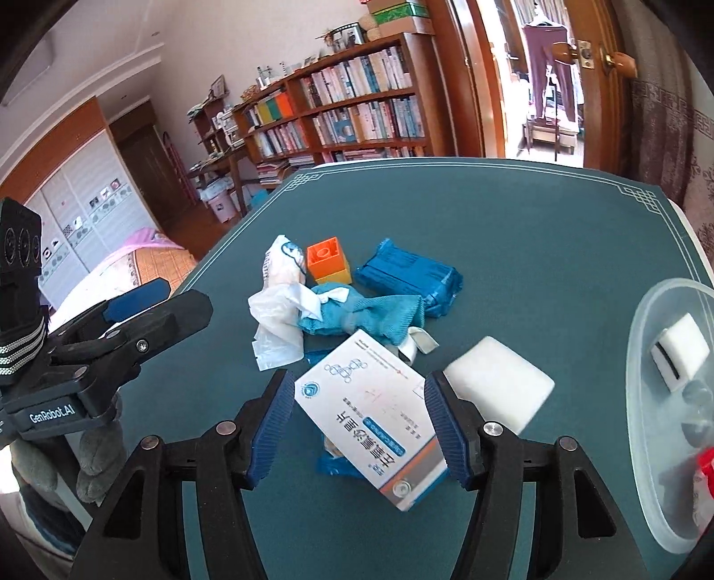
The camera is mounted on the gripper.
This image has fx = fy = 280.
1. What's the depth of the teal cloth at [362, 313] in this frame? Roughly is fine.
8 inches from the camera.
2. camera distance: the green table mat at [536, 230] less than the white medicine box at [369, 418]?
No.
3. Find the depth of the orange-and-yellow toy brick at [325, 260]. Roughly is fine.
It's about 10 inches away.
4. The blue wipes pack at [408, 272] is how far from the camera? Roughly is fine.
Looks like 9 inches.
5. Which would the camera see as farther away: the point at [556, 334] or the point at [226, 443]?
The point at [556, 334] is farther.
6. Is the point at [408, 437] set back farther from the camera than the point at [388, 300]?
No.
